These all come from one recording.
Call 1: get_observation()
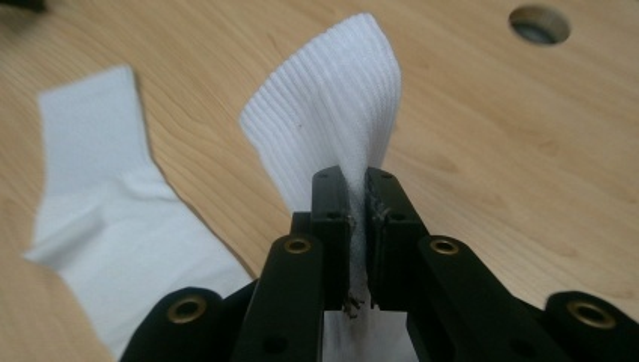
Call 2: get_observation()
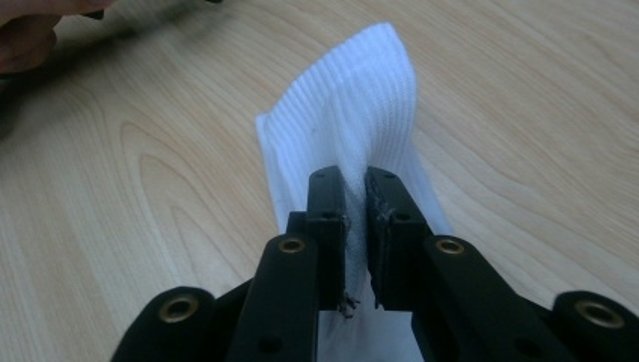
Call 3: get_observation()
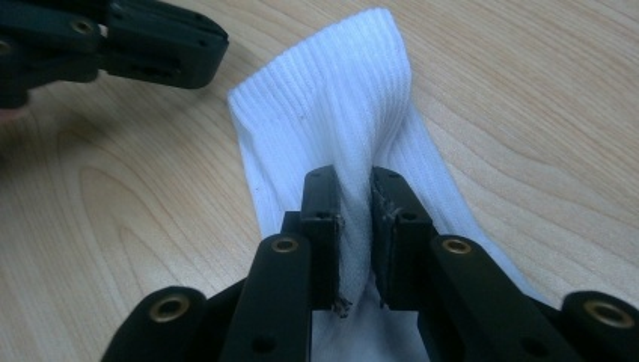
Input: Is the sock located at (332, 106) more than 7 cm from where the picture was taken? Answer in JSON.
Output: {"estimate": true}
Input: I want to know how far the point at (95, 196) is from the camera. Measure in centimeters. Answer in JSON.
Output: {"estimate_cm": 13.9}
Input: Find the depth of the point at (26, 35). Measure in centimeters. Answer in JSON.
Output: {"estimate_cm": 8.9}
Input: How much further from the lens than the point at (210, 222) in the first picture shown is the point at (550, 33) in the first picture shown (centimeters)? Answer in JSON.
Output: {"estimate_cm": 7.1}
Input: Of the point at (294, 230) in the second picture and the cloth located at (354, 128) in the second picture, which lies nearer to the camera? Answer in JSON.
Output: {"estimate": "point at (294, 230) in the second picture"}
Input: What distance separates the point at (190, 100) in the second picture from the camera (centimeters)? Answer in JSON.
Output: {"estimate_cm": 18.9}
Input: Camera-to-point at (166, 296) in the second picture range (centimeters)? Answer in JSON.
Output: {"estimate_cm": 6.0}
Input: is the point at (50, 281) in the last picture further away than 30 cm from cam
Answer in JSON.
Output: {"estimate": false}
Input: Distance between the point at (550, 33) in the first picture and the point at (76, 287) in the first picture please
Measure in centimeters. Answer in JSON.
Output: {"estimate_cm": 40.3}
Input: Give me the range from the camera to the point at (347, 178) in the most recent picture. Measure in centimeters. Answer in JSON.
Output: {"estimate_cm": 9.1}
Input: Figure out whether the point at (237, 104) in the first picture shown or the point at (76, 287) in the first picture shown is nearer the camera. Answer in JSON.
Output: {"estimate": "point at (76, 287) in the first picture shown"}
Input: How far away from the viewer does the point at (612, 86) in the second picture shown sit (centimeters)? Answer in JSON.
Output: {"estimate_cm": 16.1}
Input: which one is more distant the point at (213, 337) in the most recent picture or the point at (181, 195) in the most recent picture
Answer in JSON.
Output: {"estimate": "point at (181, 195) in the most recent picture"}
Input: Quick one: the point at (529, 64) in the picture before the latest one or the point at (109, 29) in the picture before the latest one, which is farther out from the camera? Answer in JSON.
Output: {"estimate": "point at (109, 29) in the picture before the latest one"}
